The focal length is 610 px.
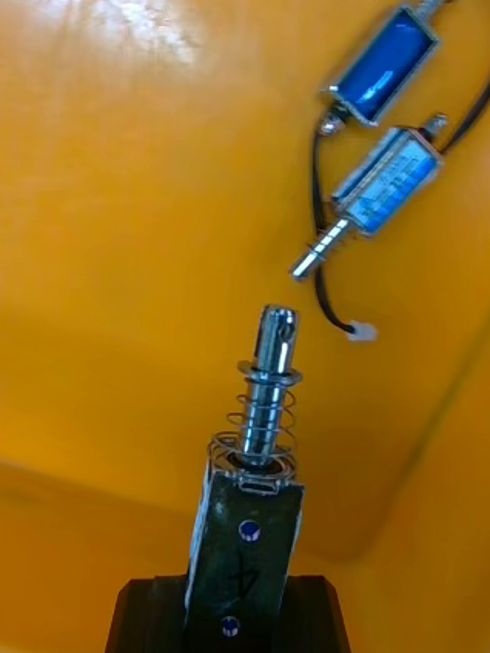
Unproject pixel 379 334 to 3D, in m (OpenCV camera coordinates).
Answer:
(0.044, 0.003, 0.200)

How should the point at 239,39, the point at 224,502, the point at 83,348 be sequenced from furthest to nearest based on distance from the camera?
the point at 83,348
the point at 239,39
the point at 224,502

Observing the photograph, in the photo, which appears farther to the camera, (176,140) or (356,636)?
(356,636)

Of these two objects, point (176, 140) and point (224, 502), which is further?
point (176, 140)

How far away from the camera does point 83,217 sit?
7.07 inches

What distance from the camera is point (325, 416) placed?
0.210m

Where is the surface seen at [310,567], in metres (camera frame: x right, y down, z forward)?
(0.024, 0.088, 0.225)

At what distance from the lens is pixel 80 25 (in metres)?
0.161

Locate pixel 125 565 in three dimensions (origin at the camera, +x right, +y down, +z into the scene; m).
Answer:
(-0.038, 0.076, 0.192)

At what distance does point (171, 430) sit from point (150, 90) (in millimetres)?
109

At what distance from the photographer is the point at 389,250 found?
0.190 meters

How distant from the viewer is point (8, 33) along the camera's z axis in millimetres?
160

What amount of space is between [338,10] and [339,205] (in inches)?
2.13

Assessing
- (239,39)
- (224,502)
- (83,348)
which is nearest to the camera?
(224,502)

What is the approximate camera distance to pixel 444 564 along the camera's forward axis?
0.189 metres

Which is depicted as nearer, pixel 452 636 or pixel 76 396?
pixel 452 636

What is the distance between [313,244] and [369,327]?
36 millimetres

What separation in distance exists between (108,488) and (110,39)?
0.476ft

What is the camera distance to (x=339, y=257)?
0.623 feet

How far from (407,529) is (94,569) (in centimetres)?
10.6

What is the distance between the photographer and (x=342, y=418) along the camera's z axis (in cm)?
21.0

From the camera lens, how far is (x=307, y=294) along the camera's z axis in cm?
19.3
